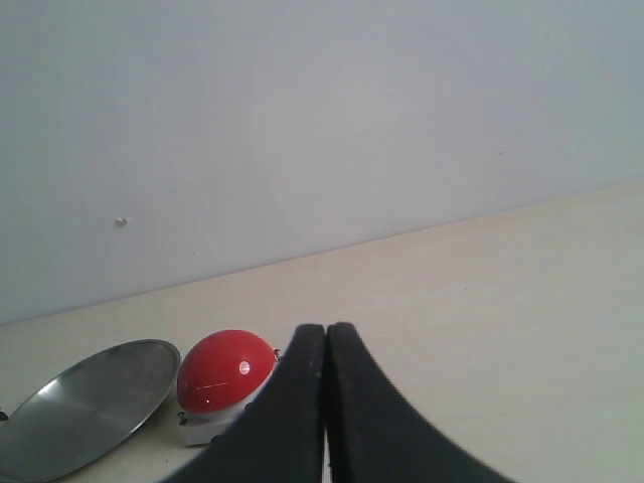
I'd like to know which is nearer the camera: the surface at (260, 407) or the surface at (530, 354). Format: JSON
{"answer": "surface at (260, 407)"}

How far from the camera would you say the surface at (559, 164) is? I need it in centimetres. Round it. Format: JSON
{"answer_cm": 62}

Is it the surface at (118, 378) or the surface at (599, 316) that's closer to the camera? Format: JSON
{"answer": "surface at (599, 316)"}

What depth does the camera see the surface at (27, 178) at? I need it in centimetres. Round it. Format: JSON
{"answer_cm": 73}

